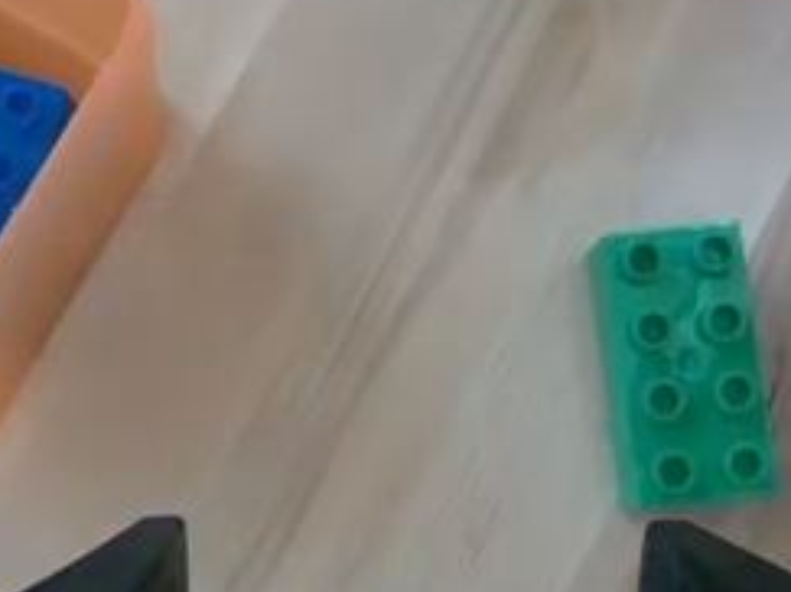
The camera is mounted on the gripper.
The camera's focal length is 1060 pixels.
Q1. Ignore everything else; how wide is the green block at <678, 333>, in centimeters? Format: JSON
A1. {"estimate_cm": 3}

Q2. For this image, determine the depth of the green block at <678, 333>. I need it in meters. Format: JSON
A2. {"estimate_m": 0.24}

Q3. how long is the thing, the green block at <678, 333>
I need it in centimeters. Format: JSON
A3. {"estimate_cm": 6}

